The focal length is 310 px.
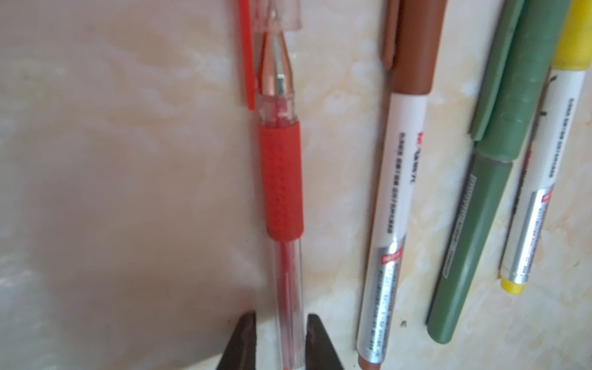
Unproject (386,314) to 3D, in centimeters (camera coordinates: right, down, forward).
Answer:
(3.1, 4.2, 11.4)

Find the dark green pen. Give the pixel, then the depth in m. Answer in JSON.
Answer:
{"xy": [473, 227], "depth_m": 0.124}

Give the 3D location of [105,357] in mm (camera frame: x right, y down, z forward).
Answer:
(-50, 42, 82)

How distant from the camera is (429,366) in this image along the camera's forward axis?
168 millimetres

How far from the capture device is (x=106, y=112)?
0.198 ft

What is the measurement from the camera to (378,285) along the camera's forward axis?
0.110m

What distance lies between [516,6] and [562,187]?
11.1cm

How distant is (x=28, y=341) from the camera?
7.1 cm

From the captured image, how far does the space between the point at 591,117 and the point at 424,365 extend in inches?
5.47

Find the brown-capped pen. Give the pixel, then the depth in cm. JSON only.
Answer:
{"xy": [393, 194], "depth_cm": 9.6}

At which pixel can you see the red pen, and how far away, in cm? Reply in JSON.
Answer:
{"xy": [282, 189], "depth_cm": 7.6}

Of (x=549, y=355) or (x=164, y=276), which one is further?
(x=549, y=355)

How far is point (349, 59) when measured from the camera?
0.268ft

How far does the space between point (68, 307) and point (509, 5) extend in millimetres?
149

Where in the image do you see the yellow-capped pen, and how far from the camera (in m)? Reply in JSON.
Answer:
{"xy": [535, 179], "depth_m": 0.136}

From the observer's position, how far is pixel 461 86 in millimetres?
106

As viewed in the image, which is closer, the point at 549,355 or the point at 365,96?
the point at 365,96

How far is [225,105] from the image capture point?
7.1cm

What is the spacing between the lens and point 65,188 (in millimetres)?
63

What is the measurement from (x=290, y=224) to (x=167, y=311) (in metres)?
0.041

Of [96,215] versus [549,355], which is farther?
[549,355]
